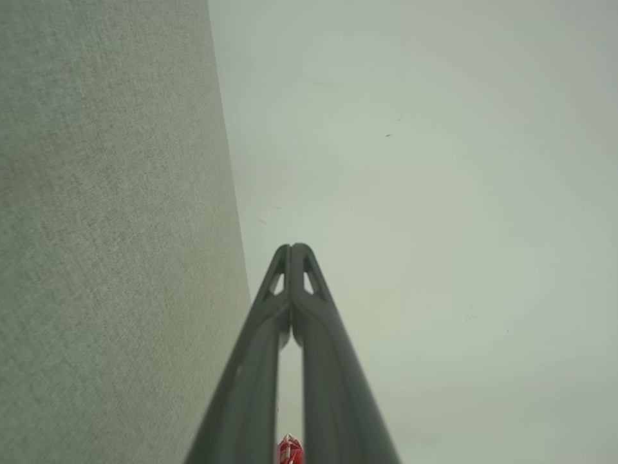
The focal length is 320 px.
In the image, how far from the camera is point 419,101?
17.47 inches

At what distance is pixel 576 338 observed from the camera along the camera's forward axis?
542 mm

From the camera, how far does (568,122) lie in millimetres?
422

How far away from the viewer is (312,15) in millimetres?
413

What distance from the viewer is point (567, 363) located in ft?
1.83

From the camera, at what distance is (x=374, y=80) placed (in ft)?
1.41

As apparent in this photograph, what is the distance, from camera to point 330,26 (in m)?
0.41

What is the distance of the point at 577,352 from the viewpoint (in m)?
0.55

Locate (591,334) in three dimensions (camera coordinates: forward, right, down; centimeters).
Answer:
(54.4, 49.3, 17.9)

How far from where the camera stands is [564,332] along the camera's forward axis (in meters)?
0.54
